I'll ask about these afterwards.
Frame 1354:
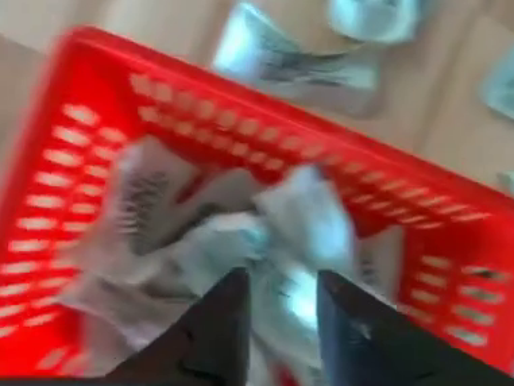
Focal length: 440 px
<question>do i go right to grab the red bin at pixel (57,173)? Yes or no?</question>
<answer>No.</answer>
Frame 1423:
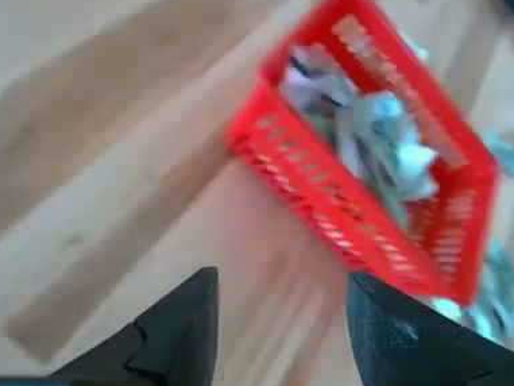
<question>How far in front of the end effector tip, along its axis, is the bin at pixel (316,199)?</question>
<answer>Approximately 10.9cm.</answer>
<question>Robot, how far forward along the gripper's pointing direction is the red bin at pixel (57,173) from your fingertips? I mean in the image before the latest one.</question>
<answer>Approximately 2.7cm.</answer>
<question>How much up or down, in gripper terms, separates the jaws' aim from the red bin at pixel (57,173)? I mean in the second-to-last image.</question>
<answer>Up 2.4cm.</answer>
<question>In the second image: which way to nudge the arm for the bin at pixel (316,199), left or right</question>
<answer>Right.</answer>
